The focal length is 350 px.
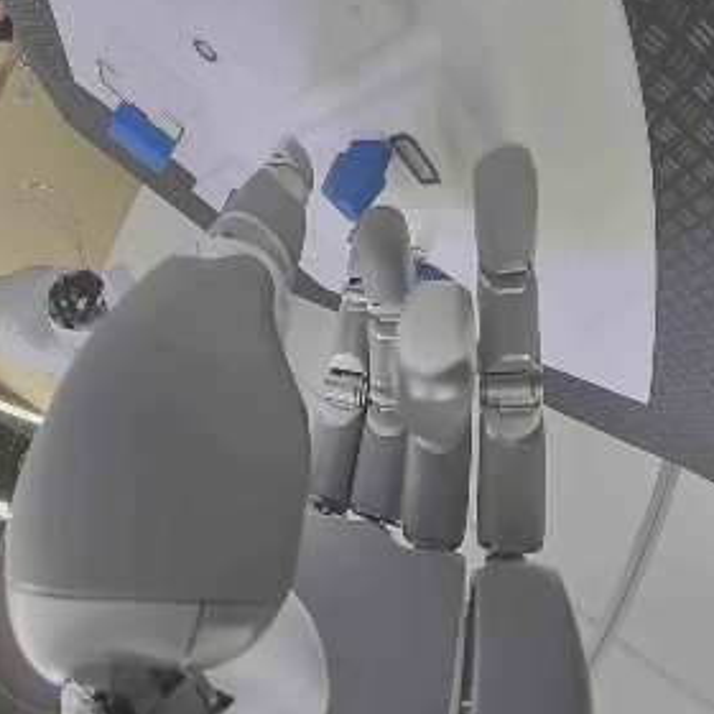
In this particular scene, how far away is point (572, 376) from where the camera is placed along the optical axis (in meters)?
0.231

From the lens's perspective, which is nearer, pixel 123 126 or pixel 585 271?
pixel 585 271

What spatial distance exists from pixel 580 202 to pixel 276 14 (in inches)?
4.57

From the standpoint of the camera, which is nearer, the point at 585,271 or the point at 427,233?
the point at 585,271

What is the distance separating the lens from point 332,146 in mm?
149

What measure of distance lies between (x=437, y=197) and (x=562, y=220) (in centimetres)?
5.2

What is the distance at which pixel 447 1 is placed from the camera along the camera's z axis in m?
0.071

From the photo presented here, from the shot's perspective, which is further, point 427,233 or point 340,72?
point 427,233

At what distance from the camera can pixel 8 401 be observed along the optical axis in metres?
1.566

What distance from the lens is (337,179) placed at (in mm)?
136

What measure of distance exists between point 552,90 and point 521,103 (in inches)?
0.43

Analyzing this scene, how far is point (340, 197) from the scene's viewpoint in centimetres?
13.5

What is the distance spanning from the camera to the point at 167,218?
1246 millimetres

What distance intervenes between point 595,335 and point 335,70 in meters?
0.170

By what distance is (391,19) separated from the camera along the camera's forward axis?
0.076 metres

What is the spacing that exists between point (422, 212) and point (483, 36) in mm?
95

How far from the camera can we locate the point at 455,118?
0.102 meters

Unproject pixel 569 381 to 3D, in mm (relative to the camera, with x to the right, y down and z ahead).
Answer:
(163, 17, 242)

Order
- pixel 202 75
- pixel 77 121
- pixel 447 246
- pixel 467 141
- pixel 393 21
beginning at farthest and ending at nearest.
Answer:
pixel 77 121, pixel 447 246, pixel 202 75, pixel 467 141, pixel 393 21

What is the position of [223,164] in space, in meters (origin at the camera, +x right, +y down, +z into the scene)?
(-0.105, -0.125, 0.245)

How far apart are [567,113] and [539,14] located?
27mm

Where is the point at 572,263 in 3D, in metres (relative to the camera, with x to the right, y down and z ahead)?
(0.096, -0.030, 0.137)

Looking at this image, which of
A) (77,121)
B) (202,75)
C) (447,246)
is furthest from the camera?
(77,121)
